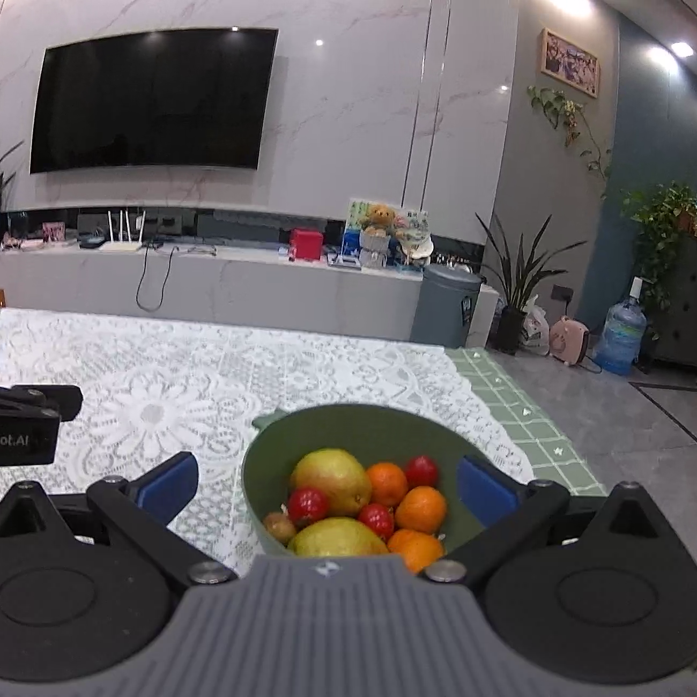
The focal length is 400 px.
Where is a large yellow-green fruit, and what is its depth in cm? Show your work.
Pixel: (330, 470)
Endpoints: (301, 458), (368, 503)
Size in the image = sqrt((368 - 301)^2 + (503 - 458)^2) = 81 px
Physical size: about 6.5 cm
Distance from the camera = focal length * physical size / size in the image = 400 * 6.5 / 81 = 32.1 cm
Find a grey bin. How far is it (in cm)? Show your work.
Pixel: (449, 294)
Endpoints: (418, 301), (473, 313)
Size in the image = sqrt((473 - 418)^2 + (313 - 301)^2) = 56 px
Physical size: about 23.5 cm
Distance from the camera = focal length * physical size / size in the image = 400 * 23.5 / 56 = 167.9 cm
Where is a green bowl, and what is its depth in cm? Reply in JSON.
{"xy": [377, 434], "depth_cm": 36.0}
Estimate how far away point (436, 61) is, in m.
1.520
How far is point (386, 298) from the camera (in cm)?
175.8
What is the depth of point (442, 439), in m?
0.342
